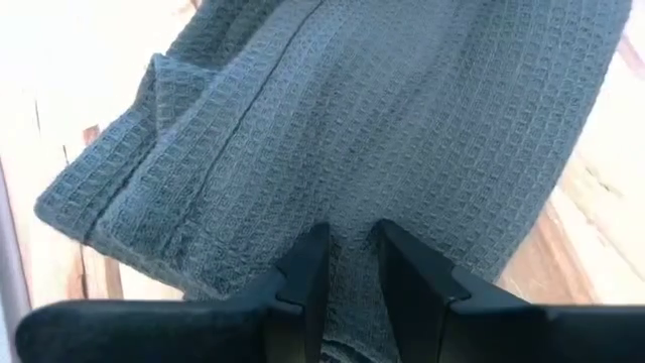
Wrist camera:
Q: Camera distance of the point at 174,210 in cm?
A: 10.3 cm
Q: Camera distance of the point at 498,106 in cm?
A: 10.9 cm
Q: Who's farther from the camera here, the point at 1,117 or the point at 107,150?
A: The point at 1,117
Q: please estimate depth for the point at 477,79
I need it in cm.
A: 11.1 cm
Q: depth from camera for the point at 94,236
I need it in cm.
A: 10.1 cm
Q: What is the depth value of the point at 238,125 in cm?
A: 10.6 cm
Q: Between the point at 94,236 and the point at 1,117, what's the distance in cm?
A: 13.7 cm
